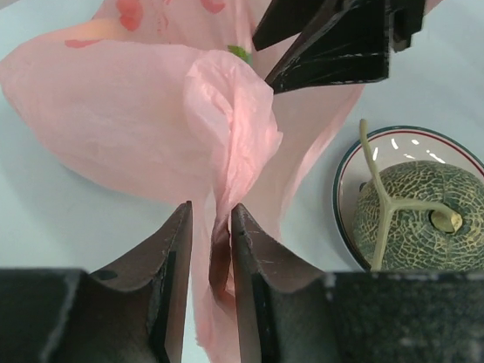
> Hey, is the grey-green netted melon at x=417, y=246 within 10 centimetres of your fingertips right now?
no
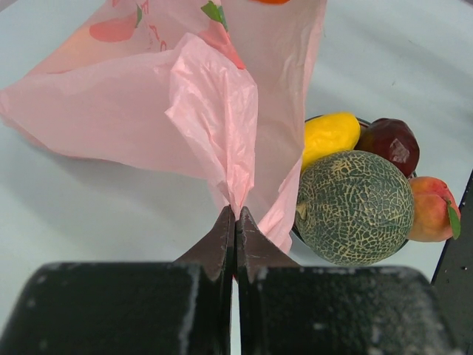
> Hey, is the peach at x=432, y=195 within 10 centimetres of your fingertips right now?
no
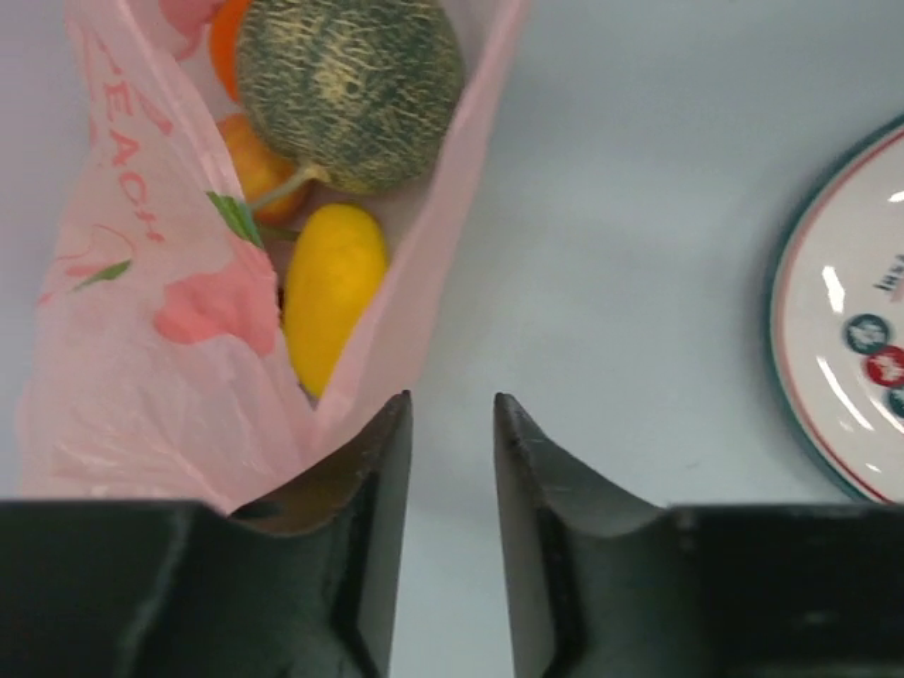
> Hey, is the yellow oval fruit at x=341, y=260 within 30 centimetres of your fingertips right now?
yes
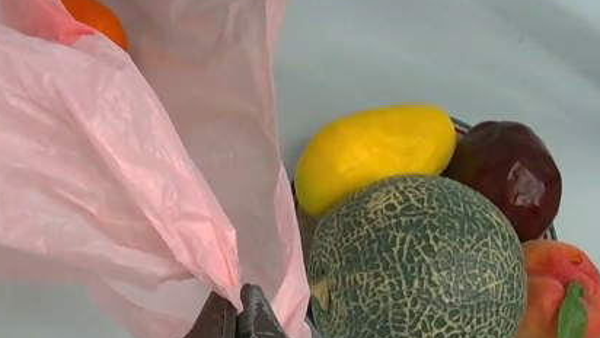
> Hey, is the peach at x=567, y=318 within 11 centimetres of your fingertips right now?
no
